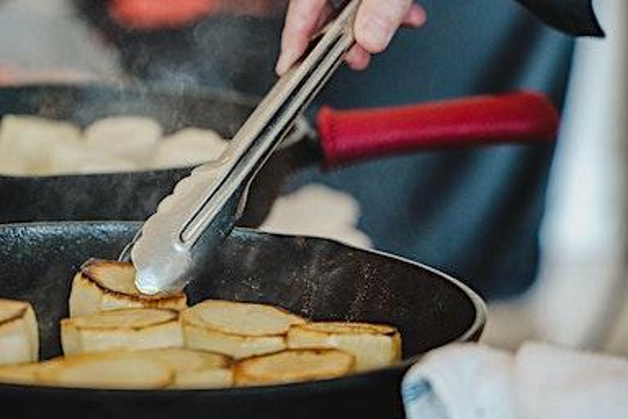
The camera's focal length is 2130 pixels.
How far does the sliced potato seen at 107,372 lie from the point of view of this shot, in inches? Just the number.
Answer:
33.2
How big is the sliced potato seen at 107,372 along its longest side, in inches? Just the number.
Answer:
2.2
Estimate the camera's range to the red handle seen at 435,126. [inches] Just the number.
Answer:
49.6
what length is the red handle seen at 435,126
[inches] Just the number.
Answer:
5.5
